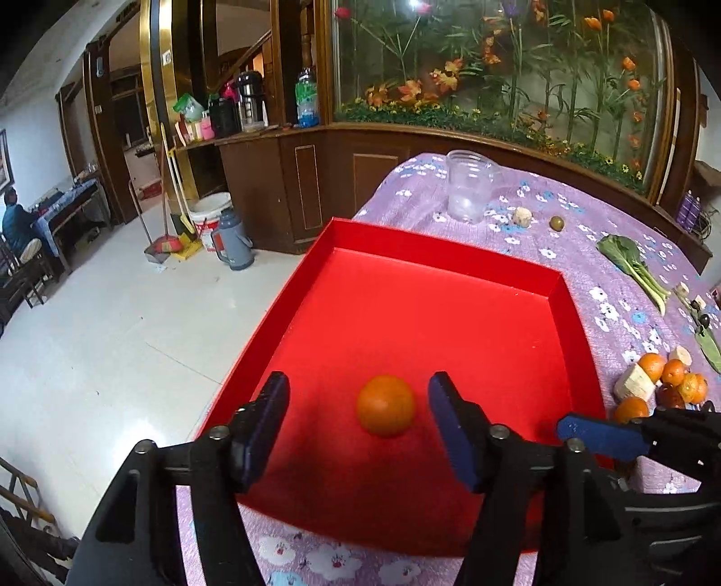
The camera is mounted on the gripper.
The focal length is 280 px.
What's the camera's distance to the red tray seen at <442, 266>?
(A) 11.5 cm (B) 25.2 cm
B
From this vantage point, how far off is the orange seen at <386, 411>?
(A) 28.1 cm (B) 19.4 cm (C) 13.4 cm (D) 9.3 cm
C
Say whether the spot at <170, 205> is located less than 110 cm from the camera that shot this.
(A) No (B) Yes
A
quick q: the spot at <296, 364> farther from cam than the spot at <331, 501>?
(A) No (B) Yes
B
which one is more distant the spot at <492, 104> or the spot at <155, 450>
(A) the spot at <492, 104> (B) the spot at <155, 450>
A
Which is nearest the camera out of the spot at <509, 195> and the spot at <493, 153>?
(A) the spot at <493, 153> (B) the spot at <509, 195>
B
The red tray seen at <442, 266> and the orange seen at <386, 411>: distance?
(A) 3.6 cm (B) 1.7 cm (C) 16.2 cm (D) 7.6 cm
C
